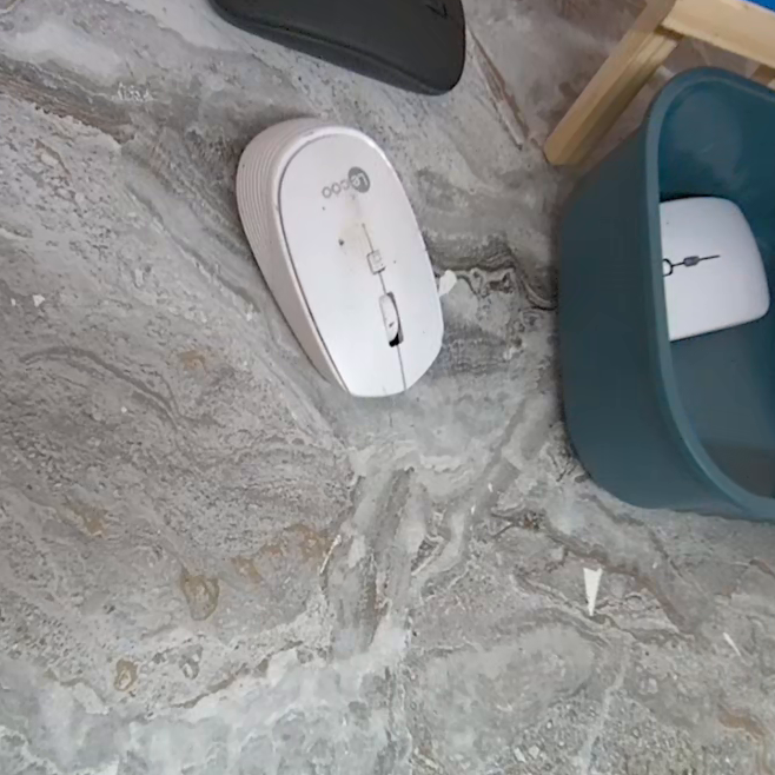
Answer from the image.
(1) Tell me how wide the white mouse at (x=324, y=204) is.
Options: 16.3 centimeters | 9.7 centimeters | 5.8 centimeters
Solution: 5.8 centimeters
